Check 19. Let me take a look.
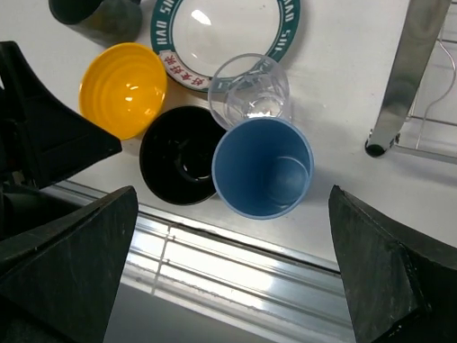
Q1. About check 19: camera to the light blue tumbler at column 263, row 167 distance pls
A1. 409 mm

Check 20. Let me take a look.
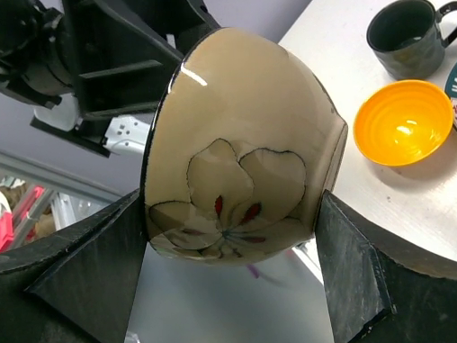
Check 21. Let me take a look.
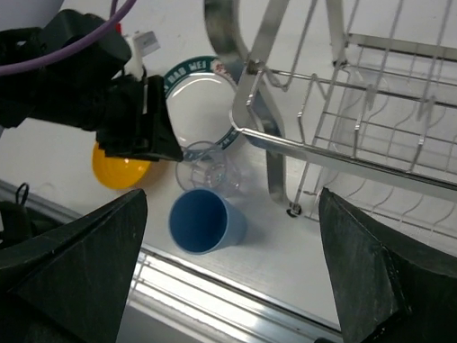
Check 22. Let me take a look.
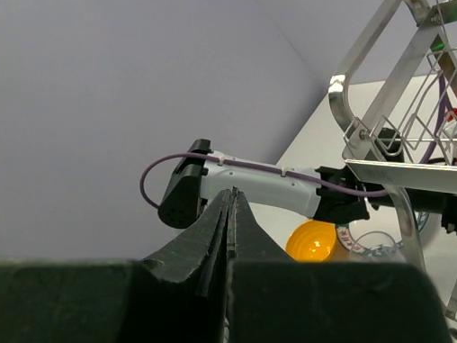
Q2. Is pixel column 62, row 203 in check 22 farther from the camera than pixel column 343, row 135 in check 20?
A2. yep

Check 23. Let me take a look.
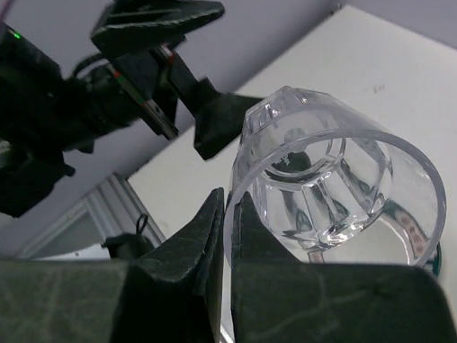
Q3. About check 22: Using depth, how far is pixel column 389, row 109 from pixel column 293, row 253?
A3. 482 mm

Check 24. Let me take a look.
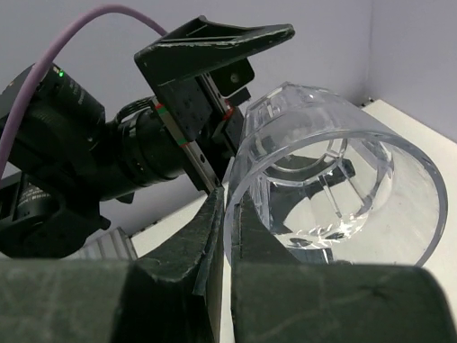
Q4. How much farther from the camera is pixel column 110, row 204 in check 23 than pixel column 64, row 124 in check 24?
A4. 544 mm

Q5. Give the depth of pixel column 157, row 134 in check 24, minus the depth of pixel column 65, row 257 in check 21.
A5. 166 mm

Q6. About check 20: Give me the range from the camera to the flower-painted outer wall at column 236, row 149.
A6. 120 mm

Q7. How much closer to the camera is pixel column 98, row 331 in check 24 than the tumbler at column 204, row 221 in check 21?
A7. 525 mm

